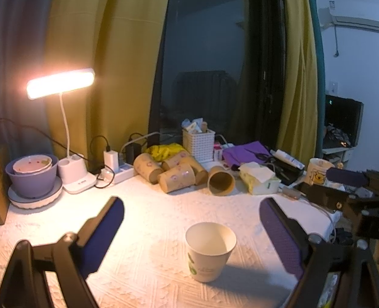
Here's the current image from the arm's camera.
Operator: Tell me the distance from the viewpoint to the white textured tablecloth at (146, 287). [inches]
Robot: Roughly 8.7 inches
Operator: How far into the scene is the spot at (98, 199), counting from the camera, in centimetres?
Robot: Roughly 42.9 centimetres
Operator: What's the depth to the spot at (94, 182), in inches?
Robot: Roughly 19.1 inches
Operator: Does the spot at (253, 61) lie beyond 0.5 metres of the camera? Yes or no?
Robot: Yes
